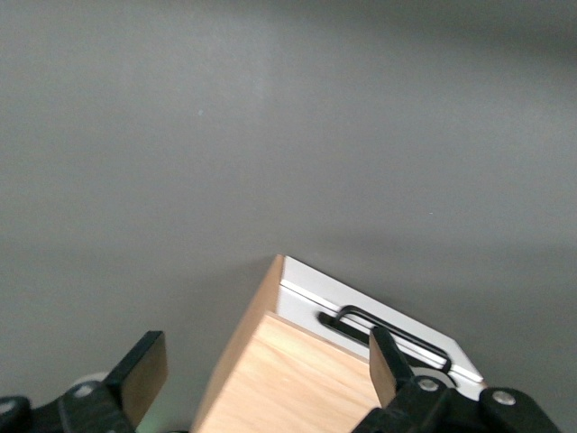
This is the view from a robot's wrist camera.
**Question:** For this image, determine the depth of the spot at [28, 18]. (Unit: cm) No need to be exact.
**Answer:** I'd say 51 centimetres.

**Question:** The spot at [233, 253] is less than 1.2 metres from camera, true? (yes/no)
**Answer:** yes

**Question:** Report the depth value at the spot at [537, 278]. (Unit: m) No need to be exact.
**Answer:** Approximately 0.58 metres.

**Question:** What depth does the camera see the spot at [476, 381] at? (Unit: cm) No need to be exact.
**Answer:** I'd say 49 centimetres.

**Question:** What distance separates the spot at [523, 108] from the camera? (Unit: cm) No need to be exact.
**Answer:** Close to 52 centimetres.

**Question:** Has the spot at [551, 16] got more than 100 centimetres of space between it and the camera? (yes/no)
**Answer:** no

